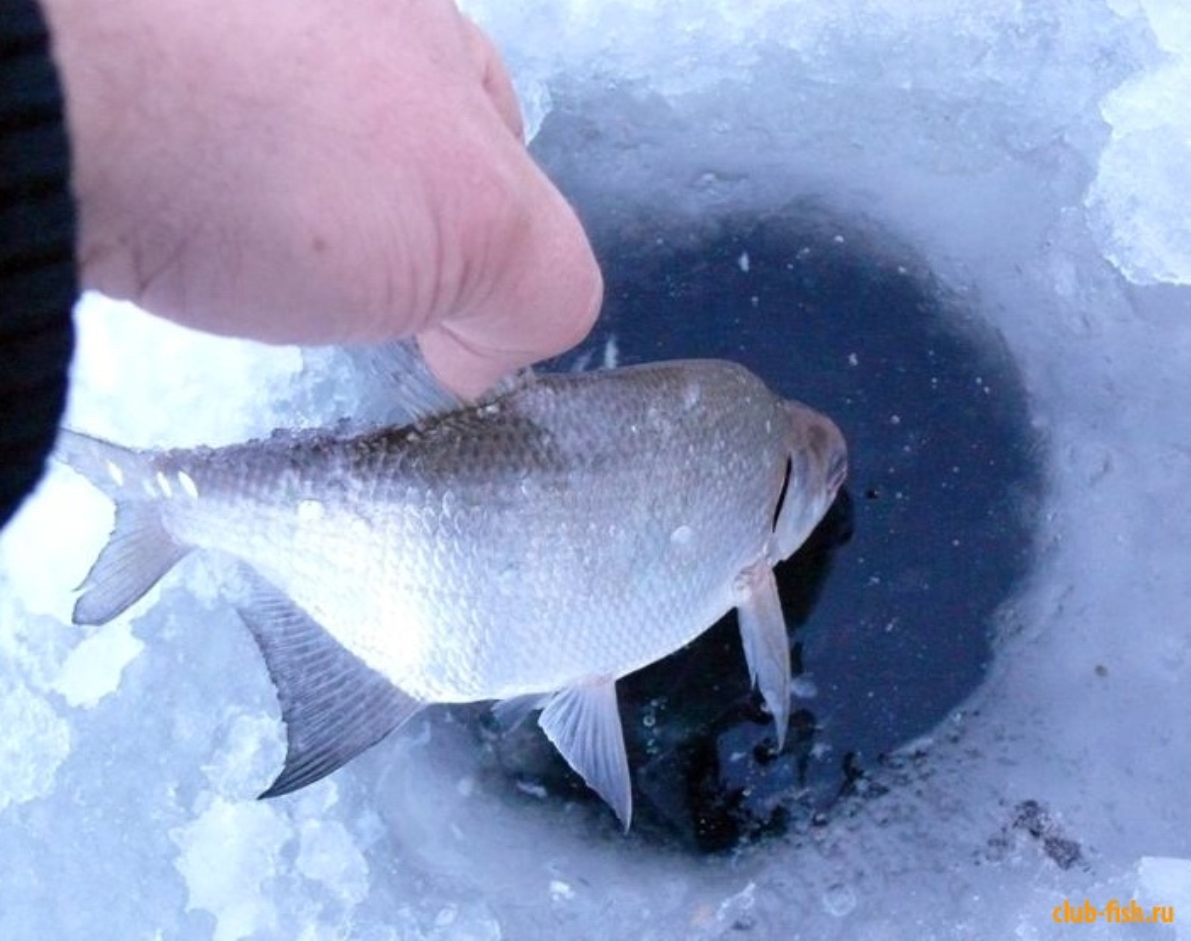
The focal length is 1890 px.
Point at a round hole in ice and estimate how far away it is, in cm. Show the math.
Pixel: (877, 538)
Endpoints: (785, 829), (851, 222)
Size in pixels = √((851 − 785)² + (829 − 222)²) = 611 px
Real size ≈ 14.5 cm
Distance = focal length × real size ÷ size in pixels = 1890 × 14.5 ÷ 611 = 44.9 cm
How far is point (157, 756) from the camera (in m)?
0.439
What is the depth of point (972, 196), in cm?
46.2
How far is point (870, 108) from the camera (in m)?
0.470
